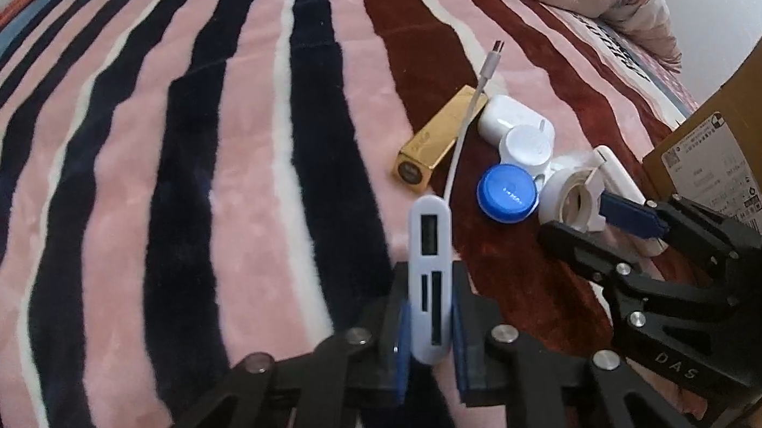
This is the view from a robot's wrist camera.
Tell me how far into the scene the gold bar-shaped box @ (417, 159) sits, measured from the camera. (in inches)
About 6 in.

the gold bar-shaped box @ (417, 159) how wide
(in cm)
Best guess: 2 cm.

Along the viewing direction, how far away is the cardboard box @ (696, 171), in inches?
It's 8 in away.

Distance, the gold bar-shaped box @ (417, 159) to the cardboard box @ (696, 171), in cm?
About 24 cm, straight-line.

